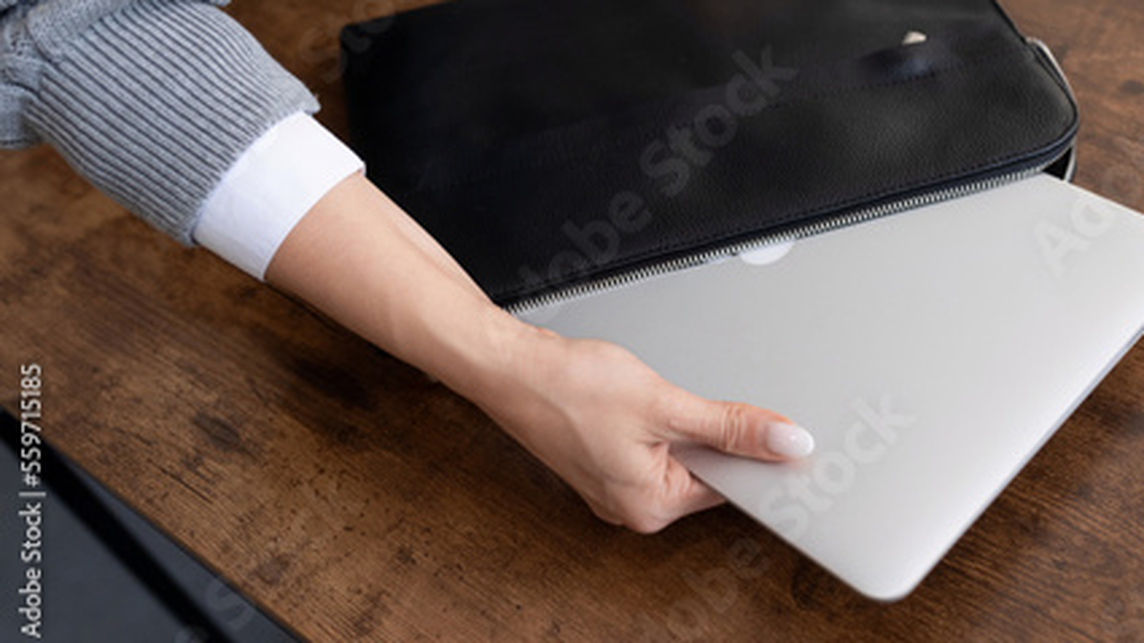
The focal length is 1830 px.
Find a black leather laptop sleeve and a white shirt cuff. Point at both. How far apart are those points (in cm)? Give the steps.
Black leather laptop sleeve: pixel (698, 100), depth ≈ 90.1 cm
White shirt cuff: pixel (273, 192), depth ≈ 81.9 cm
Offset across the image ≈ 19.6 cm
Depth offset = 90.1 - 81.9 = 8.2 cm
Total distance = √(offset across the image² + depth offset²) = √(19.6² + 8.2²) = 21.2 cm
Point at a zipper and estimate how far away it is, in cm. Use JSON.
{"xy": [808, 227], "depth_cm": 84.7}
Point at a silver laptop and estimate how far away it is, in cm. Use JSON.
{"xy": [900, 359], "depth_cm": 79.2}
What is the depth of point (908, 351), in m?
0.794
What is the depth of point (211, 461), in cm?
86.2
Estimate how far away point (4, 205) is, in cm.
100.8
